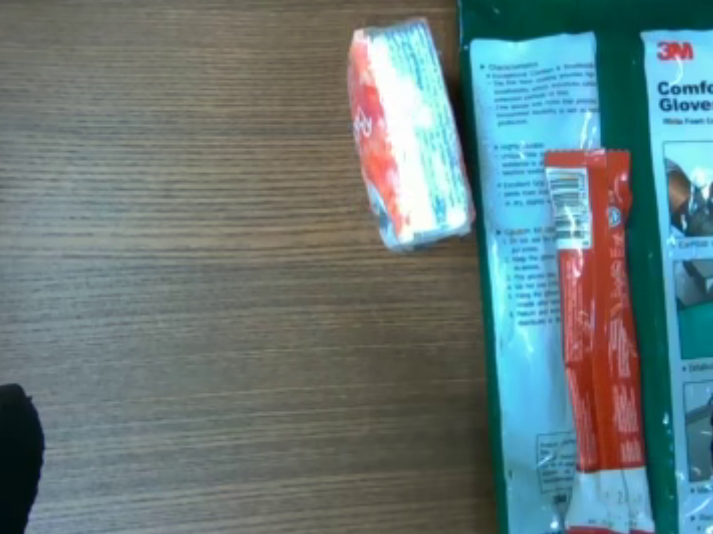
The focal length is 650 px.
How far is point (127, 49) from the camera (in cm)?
25.5
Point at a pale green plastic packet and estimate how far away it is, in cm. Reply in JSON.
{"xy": [617, 57], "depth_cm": 26.4}
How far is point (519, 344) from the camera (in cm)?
24.8
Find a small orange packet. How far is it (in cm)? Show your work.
Pixel: (587, 175)
Edges: (566, 350), (636, 346)
Apparent span = sqrt((636 - 566)^2 + (350 - 346)^2) = 70 px
True span: about 2.7 cm
Depth = focal length * true span / apparent span = 650 * 2.7 / 70 = 25.1 cm
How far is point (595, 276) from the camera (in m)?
0.24
